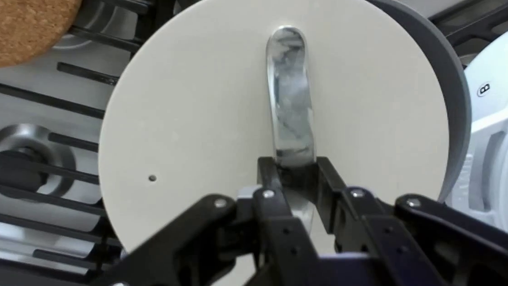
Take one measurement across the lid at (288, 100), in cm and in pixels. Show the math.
True span ≈ 17.7 cm
Opposite edges: (101, 133), (435, 75)
Apparent span = √((435 - 101)² + (133 - 75)²) = 339 px
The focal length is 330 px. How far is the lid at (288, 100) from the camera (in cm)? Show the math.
Distance from the camera = focal length · true span / apparent span = 330 · 17.7 / 339 = 17.2 cm
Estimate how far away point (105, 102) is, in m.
0.348
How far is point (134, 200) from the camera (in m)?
0.187
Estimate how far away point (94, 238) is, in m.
0.363
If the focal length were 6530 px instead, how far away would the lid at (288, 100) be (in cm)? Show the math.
Distance from the camera = focal length · true span / apparent span = 6530 · 17.7 / 339 = 340.9 cm
